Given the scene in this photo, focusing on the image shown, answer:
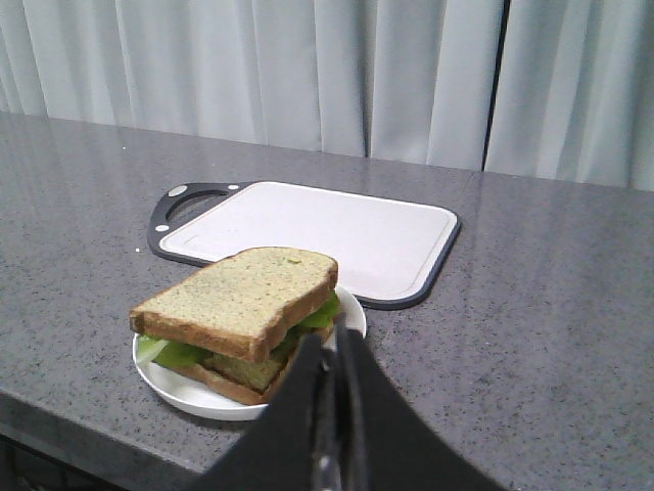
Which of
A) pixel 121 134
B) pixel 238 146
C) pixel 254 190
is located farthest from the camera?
pixel 121 134

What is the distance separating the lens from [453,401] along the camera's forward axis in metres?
0.359

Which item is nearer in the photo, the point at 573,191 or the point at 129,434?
the point at 129,434

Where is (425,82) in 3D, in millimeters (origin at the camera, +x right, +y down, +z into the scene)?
(160, -238, 795)

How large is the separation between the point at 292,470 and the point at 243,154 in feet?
2.807

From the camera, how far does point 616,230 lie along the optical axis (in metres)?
0.607

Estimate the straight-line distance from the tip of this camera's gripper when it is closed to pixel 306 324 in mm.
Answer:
266

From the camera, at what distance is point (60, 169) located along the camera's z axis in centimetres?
82.6

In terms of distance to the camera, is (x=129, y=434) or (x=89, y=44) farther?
(x=89, y=44)

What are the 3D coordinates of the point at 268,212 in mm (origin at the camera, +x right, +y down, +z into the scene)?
(-72, -28, 648)

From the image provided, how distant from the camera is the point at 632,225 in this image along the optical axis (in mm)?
618

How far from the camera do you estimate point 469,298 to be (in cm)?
47.6

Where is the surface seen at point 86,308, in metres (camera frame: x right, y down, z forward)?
(-0.220, 0.069, 0.469)

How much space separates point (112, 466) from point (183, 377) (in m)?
0.072

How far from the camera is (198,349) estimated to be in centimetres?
36.6

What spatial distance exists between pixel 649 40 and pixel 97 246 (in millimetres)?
731

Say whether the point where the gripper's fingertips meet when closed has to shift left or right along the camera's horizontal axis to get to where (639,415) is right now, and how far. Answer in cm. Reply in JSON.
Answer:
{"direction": "right", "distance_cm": 21.2}

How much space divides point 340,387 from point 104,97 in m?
1.121

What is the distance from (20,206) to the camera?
27.14 inches

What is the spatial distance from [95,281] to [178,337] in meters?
0.217

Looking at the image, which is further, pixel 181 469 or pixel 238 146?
pixel 238 146

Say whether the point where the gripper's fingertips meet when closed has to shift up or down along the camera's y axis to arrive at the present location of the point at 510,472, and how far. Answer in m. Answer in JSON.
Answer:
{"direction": "down", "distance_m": 0.112}

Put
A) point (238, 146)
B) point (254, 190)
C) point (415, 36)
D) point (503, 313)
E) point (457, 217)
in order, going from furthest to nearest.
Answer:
point (238, 146) > point (415, 36) > point (254, 190) > point (457, 217) > point (503, 313)

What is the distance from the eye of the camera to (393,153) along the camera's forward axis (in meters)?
0.857

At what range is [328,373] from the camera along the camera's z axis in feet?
0.309

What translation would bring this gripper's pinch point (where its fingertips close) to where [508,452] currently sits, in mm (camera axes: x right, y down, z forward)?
(113, 106, 204)

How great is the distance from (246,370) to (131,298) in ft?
0.626
